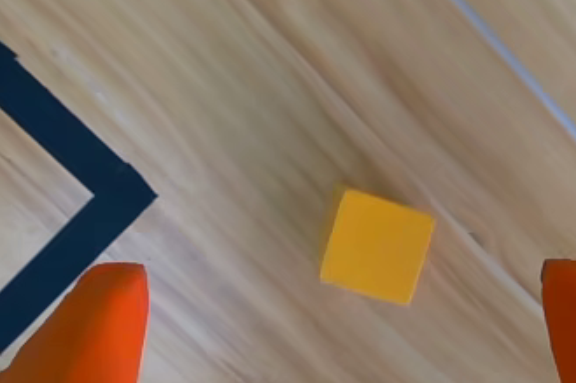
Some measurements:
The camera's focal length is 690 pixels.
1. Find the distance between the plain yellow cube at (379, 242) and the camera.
about 10.8 inches
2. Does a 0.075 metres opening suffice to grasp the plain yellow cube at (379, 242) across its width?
yes
